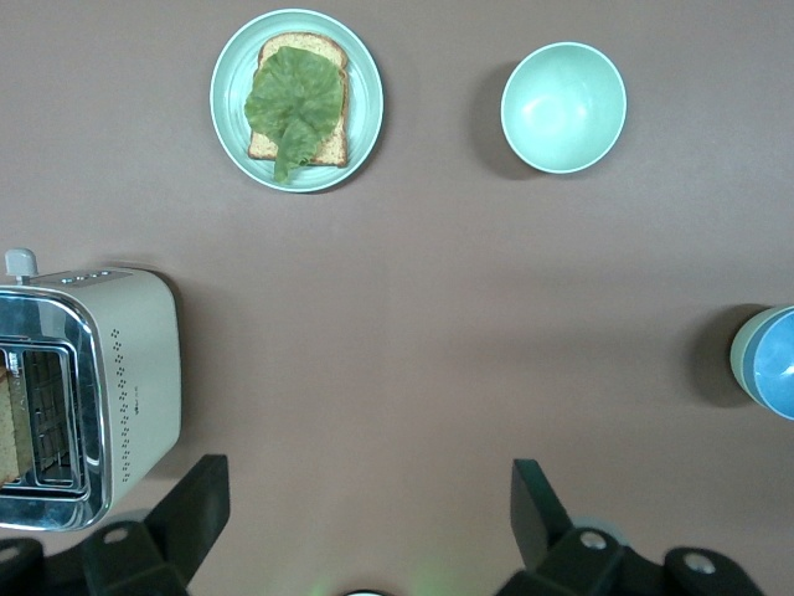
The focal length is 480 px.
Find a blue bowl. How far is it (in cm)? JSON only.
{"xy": [772, 361], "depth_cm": 57.1}
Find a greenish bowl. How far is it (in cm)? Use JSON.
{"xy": [737, 354], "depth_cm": 58.3}
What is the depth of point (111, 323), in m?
0.474
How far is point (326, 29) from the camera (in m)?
0.541
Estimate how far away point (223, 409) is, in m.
0.648
